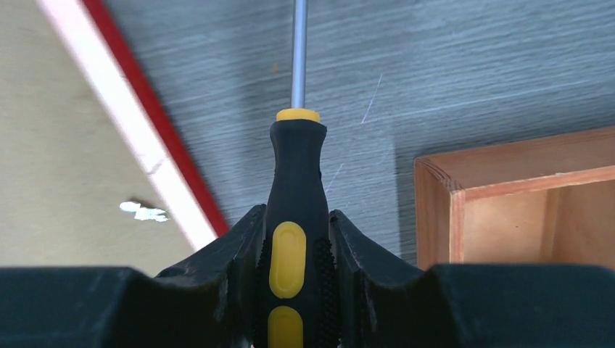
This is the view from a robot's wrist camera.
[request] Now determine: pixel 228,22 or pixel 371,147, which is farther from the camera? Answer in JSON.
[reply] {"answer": "pixel 371,147"}
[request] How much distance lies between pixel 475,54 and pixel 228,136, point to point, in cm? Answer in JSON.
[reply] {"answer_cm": 13.7}
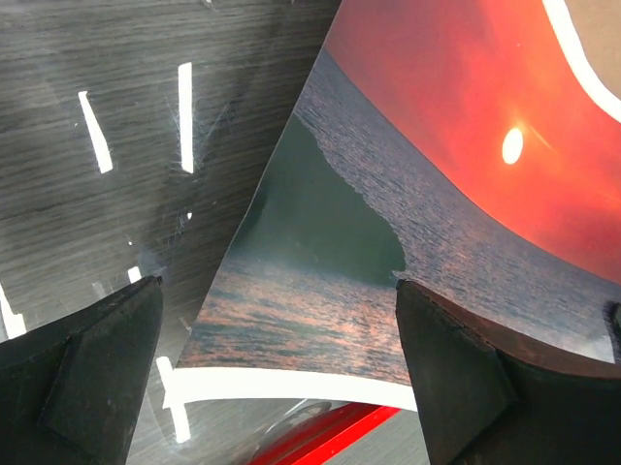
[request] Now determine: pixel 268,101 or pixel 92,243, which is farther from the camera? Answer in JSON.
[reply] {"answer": "pixel 268,101"}
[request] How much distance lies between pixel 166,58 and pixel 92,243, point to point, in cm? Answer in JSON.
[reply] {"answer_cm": 7.9}
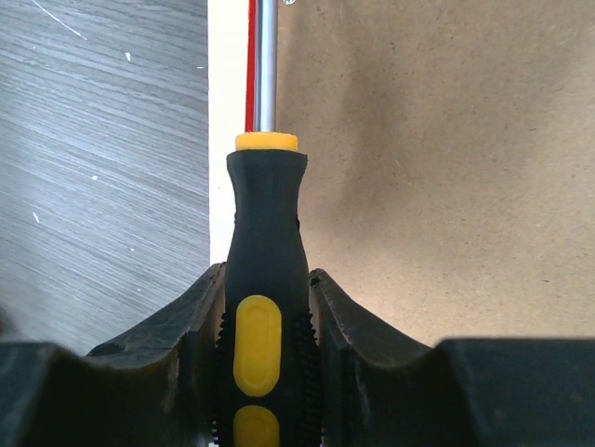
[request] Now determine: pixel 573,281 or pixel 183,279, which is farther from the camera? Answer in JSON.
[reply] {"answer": "pixel 183,279"}
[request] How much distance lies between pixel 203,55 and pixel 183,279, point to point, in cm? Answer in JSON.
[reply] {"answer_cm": 12.3}
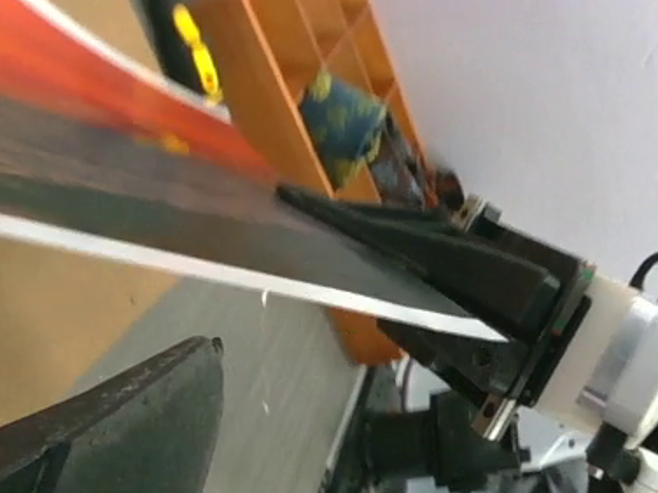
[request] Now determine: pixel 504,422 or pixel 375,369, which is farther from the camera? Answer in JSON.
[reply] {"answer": "pixel 375,369"}
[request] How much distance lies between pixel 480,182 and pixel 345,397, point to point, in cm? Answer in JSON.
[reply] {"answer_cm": 31.5}
